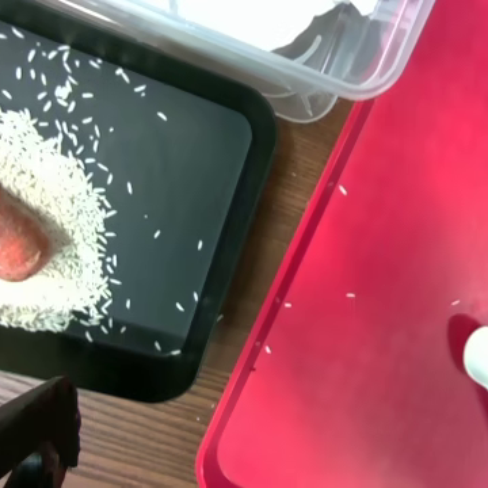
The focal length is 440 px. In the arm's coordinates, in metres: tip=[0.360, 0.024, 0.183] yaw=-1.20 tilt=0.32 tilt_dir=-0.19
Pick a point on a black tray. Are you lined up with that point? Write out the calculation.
Black tray: at (187, 151)
Spot straight below the gripper: (243, 246)
Offset right in the image ≈ -0.032 m
Offset up in the image ≈ 0.056 m
Image right, in the arm's axes = (cos(yaw), sin(yaw)) = (cos(-1.20), sin(-1.20)) = (0.362, -0.932)
Image up, in the arm's axes = (-sin(yaw), cos(yaw)) = (0.932, 0.362)
Move = offset right × image right + offset up × image up = -0.032 × (0.362, -0.932) + 0.056 × (0.932, 0.362) = (0.041, 0.050) m
New position = tip + move = (0.360, 0.024) + (0.041, 0.050) = (0.401, 0.074) m
Length of the move = √(0.041² + 0.050²) = 0.065 m
Lined up (within 0.02 m)? 0.065 ≥ 0.02, so no
